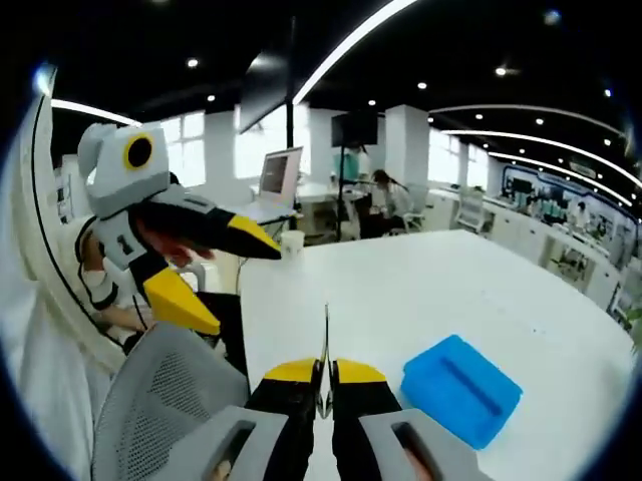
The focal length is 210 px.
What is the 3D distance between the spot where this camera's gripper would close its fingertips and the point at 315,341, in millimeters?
243

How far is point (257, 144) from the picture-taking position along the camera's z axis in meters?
3.734

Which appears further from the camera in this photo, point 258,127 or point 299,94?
point 258,127

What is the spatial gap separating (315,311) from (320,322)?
36mm

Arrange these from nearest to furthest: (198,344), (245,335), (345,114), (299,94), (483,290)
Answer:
(198,344) < (245,335) < (483,290) < (345,114) < (299,94)

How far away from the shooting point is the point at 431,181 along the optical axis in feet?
15.075

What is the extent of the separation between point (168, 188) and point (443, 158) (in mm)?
5977

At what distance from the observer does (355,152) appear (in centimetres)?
170.9

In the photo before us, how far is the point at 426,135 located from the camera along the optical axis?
3481 mm

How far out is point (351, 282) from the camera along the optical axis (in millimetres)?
535

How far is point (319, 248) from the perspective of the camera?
744 mm

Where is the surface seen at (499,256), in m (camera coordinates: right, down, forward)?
(0.752, -0.006, 0.678)

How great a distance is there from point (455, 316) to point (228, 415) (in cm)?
47.2

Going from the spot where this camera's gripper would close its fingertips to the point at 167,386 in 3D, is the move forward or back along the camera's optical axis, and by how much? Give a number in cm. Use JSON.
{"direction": "forward", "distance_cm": 2.5}

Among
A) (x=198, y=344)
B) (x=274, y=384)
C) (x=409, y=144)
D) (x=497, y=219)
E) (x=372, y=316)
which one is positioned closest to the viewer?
(x=274, y=384)

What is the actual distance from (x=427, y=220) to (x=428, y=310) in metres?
3.254

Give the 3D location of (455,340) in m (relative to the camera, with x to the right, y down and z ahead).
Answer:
(0.209, 0.130, 0.268)

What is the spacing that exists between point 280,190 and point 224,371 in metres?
0.674

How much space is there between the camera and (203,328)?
0.091 meters

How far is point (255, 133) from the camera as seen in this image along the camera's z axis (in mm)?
3625

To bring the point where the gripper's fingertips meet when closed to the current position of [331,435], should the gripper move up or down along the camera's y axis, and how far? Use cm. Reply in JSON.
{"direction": "down", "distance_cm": 15.5}

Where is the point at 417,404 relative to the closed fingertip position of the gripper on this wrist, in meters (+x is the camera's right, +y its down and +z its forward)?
(0.122, 0.133, 0.086)

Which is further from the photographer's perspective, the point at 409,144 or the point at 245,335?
the point at 409,144

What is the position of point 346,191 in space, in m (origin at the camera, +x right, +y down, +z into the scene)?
(0.252, -0.698, 2.178)

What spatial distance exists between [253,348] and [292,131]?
795mm

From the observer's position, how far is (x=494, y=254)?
69.9 cm

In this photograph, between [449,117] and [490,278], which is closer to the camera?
[490,278]
